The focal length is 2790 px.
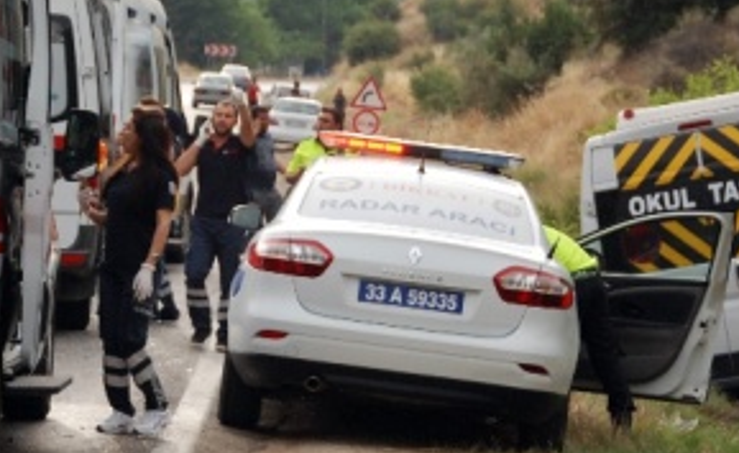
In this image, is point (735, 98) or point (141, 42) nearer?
point (735, 98)

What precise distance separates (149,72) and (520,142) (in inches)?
836

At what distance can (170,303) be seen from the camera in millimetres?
21198

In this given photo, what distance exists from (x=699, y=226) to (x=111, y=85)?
7.36m

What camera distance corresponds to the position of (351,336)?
13587 millimetres

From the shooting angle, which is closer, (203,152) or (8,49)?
(8,49)

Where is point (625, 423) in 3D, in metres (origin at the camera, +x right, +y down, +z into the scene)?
(1.34, 1.03, 14.68)

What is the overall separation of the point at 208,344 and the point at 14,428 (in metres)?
5.50

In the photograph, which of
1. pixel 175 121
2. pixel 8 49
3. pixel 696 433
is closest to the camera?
pixel 8 49

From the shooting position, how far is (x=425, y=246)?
1368 cm

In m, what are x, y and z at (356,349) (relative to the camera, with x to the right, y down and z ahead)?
(-0.06, 0.60, 13.58)

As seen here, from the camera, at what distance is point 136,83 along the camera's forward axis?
83.8 feet

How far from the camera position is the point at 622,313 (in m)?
14.7

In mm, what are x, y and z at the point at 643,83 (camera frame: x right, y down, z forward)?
(4674, -2449, 47720)

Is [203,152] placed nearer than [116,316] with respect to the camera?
No

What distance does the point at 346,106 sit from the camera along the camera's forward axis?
1827 inches

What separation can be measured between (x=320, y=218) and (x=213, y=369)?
12.1ft

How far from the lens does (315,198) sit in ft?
47.5

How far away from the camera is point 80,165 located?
44.4 ft

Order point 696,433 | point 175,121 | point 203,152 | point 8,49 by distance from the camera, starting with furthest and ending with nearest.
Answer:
1. point 175,121
2. point 203,152
3. point 696,433
4. point 8,49

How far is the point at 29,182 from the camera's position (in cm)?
1280

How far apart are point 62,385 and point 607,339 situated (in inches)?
112

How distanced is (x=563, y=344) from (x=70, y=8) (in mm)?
7173
